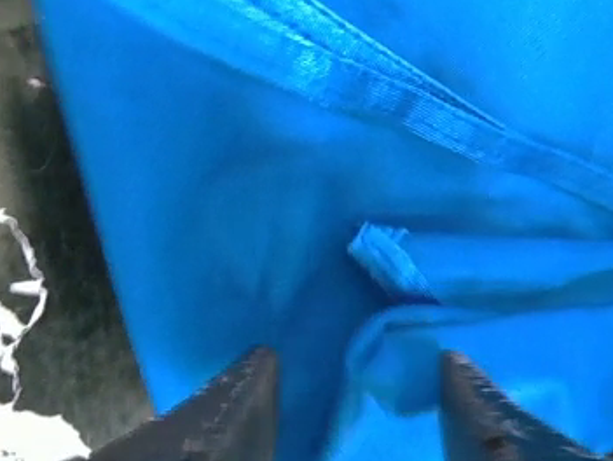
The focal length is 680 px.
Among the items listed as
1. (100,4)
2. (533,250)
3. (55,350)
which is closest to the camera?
(100,4)

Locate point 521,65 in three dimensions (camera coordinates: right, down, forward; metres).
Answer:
(0.051, -0.039, 0.160)

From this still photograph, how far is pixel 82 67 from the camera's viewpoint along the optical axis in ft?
0.42

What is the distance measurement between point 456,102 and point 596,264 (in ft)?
0.20

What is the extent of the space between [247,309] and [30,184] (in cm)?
4.9

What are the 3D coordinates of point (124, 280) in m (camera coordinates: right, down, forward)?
(-0.036, 0.010, 0.139)

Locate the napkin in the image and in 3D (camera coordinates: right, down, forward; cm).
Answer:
[507,27], at (4.6, -4.7, 15.5)

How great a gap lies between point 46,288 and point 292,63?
67mm

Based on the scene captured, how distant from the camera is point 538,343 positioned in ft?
0.53

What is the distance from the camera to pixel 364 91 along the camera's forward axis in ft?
0.48

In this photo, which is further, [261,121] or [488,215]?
[488,215]

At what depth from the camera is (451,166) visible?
16.0 cm

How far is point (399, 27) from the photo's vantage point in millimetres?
147

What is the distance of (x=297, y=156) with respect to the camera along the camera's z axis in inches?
5.71

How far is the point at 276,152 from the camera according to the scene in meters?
0.14

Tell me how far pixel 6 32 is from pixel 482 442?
10.8 centimetres

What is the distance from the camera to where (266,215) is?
0.14 meters
